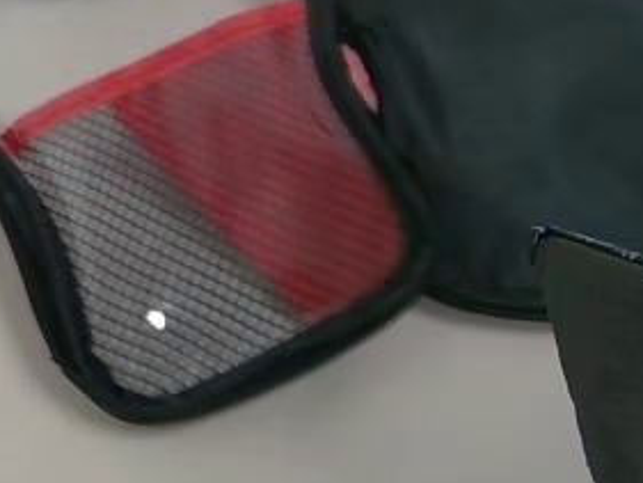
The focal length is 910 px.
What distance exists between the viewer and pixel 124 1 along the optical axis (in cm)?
30.8

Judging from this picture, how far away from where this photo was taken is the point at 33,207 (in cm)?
24.3

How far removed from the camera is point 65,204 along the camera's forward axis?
0.25 meters

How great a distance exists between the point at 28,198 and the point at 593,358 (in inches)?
7.21

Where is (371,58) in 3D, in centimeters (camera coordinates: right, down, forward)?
(1.5, -5.5, 27.5)

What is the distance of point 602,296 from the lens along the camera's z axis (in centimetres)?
9.7

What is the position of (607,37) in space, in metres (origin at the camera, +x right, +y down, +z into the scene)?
(0.083, -0.060, 0.280)

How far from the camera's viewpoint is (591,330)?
0.323 feet

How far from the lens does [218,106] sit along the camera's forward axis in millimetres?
262

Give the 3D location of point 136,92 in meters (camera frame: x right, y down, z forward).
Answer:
(-0.055, -0.044, 0.263)

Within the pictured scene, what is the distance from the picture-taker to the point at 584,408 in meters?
0.10

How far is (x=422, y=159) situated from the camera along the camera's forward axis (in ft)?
0.85

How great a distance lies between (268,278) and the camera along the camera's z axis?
0.24 metres
